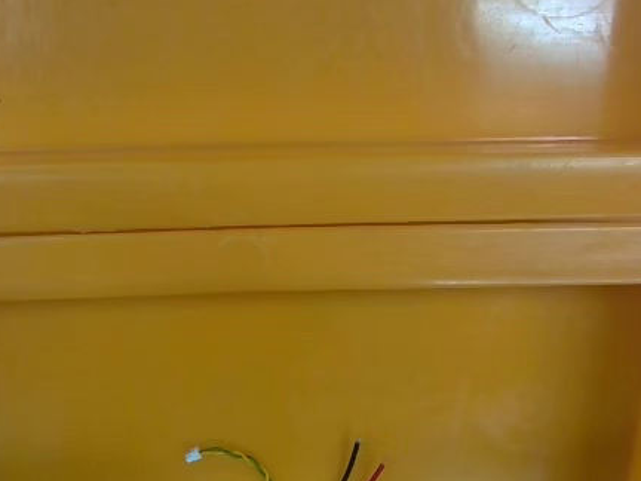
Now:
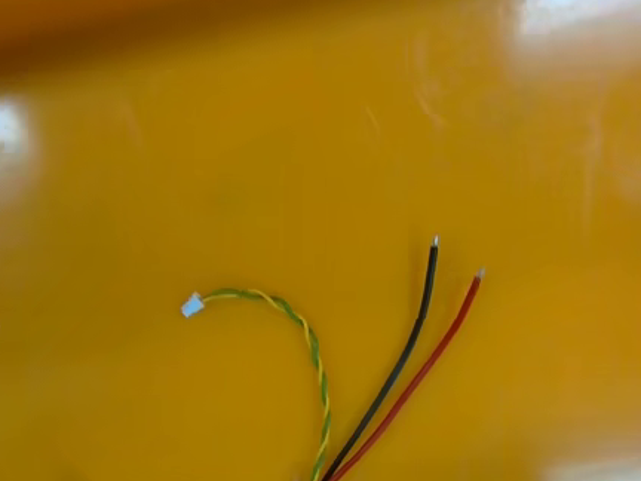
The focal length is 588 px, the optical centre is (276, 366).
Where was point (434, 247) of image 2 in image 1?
[357, 442]
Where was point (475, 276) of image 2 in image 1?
[381, 463]
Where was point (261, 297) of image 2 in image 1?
[240, 456]
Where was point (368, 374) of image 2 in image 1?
out of view
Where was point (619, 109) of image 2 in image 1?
[480, 374]
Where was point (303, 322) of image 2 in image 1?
[265, 474]
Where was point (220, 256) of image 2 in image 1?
[216, 425]
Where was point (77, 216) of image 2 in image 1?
[122, 387]
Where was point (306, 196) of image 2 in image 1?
[280, 397]
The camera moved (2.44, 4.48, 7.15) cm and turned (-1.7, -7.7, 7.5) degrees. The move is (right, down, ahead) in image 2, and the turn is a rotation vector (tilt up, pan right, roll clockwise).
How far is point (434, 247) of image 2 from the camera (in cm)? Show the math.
Same point in image 1: (357, 442)
Lens distortion: small
Corrected for the turn = (357, 442) rotated by (1.7, 7.7, -7.5) degrees = (447, 410)
Shift in y = 410 − 247 = 163 px
Pixels from centre = 410 − 366 = 44 px
Depth = (focal length × move down − pixels from centre × move ahead) / shift = (588 × 4.48 − 44 × 7.15) / 163 = (2634.24 − 314.6) / 163 = 2319.64 / 163 = 14.2 cm
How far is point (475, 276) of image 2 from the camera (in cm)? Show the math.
Same point in image 1: (381, 463)
Lens distortion: small
Corrected for the turn = (381, 463) rotated by (1.7, 7.7, -7.5) degrees = (475, 428)
Shift in y = 428 − 276 = 152 px
Pixels from centre = 428 − 366 = 62 px
Depth = (focal length × move down − pixels from centre × move ahead) / shift = (588 × 4.48 − 62 × 7.15) / 152 = (2634.24 − 443.3) / 152 = 2190.94 / 152 = 14.4 cm
